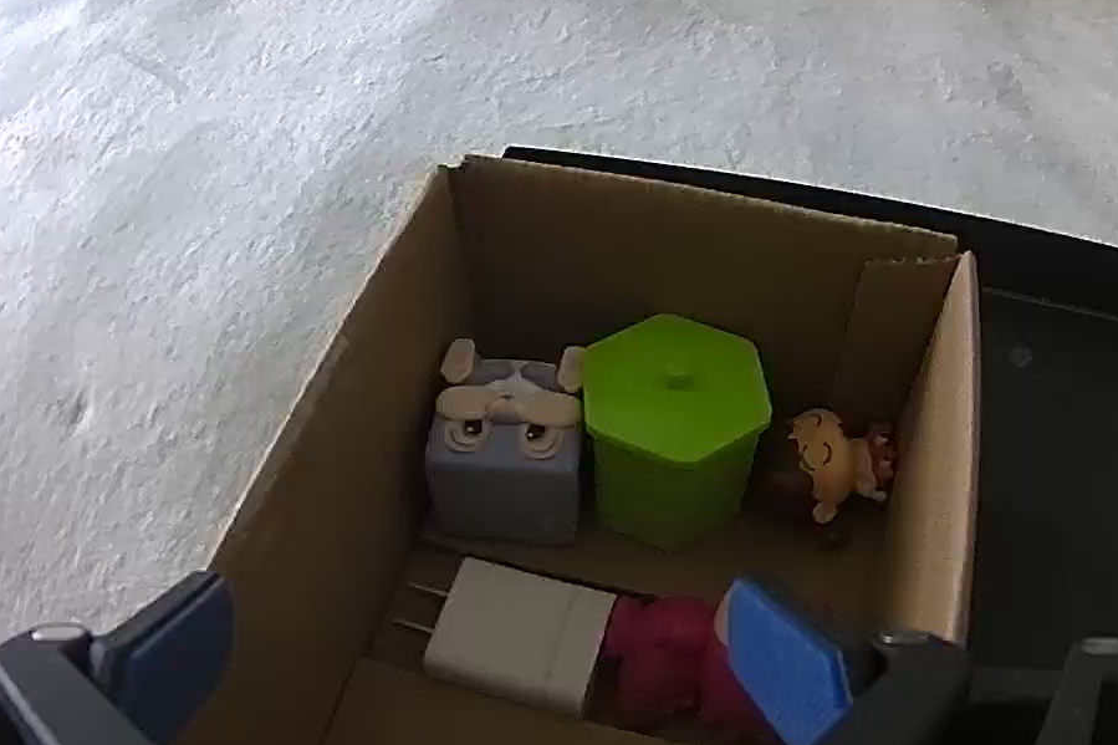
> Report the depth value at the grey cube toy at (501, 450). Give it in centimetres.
25.8 cm.
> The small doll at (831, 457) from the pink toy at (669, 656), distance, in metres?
0.075 m.
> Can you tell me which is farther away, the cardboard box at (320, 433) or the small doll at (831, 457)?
The small doll.
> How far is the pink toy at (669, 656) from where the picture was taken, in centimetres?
23.4 cm.
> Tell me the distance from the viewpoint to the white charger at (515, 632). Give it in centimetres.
24.8 cm.
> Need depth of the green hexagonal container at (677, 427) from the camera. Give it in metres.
0.245 m.
